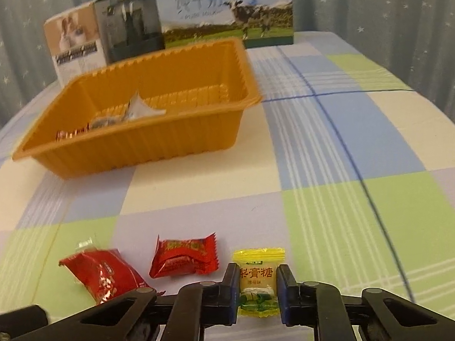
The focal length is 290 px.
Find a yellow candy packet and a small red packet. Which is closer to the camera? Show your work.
Yellow candy packet: pixel (257, 263), depth ≈ 14.6 cm
Small red packet: pixel (176, 258), depth ≈ 18.5 cm
Comparison: 14.6 < 18.5
Closer: yellow candy packet
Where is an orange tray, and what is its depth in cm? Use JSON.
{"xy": [204, 84], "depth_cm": 39.7}
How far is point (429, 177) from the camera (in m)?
0.242
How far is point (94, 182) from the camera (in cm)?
27.8
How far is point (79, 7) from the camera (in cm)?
42.4
